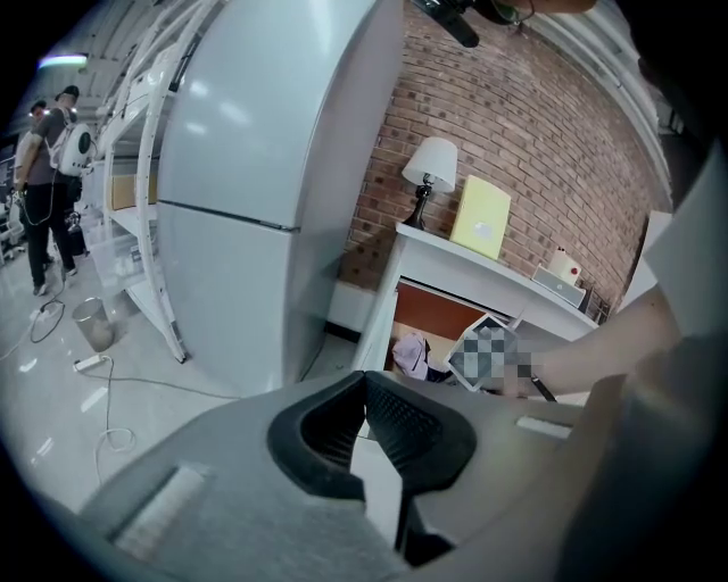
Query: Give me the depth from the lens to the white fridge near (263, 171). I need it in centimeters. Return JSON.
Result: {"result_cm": 22.7}
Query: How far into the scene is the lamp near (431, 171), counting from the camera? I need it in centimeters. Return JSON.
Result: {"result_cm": 49.8}
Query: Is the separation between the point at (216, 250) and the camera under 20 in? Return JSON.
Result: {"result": true}
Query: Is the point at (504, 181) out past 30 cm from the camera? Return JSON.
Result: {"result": true}
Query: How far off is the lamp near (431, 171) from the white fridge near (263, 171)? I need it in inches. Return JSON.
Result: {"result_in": 20.8}
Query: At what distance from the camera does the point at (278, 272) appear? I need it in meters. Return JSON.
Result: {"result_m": 0.300}
